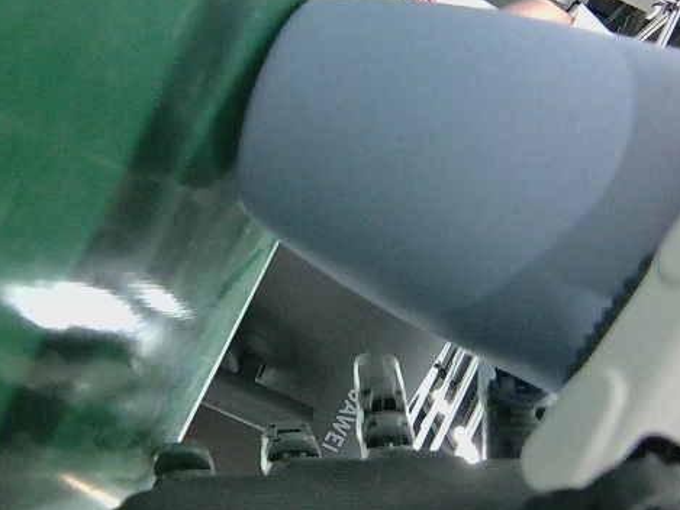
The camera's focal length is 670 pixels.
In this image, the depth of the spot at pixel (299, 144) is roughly 5.1 in.
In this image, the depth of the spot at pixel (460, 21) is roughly 4.9 in.
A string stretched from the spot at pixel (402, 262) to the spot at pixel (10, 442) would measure 2.9 in.
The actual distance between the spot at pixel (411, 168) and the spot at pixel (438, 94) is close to 0.5 in.
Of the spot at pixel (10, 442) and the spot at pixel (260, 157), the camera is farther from the spot at pixel (260, 157).
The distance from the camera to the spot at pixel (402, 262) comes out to 5.0 in.
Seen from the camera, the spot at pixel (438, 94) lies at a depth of 4.6 in.
